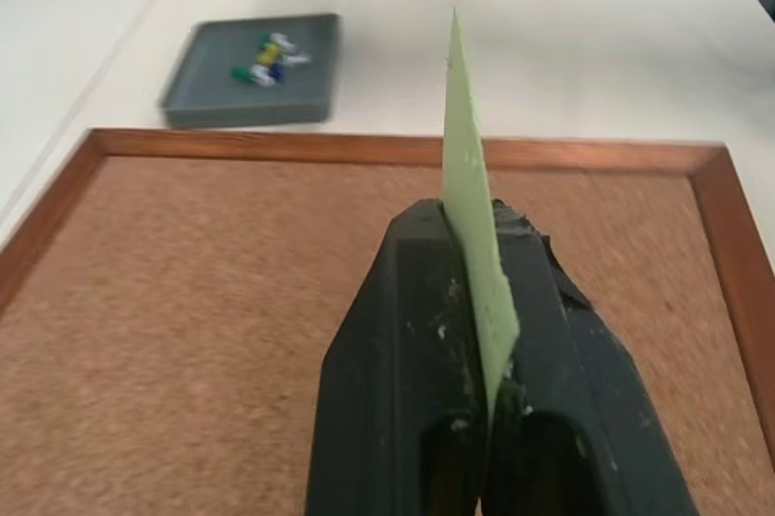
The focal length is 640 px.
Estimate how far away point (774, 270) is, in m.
0.229
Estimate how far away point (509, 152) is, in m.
0.270
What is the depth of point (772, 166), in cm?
26.9
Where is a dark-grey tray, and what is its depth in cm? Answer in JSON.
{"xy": [205, 105], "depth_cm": 32.0}
